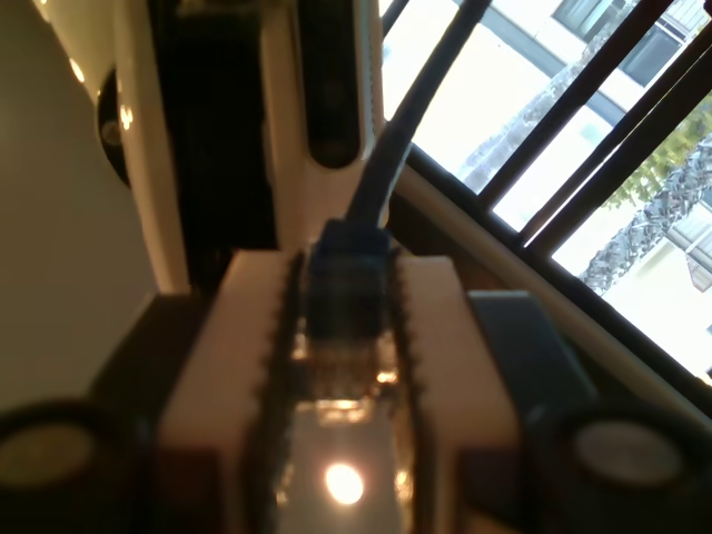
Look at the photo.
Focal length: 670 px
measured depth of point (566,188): 2306 millimeters
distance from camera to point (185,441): 68 millimeters
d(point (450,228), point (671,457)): 2339 millimeters
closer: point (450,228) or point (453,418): point (453,418)
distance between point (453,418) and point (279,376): 20 millimeters
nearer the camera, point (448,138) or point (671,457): point (671,457)
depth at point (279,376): 79 millimeters
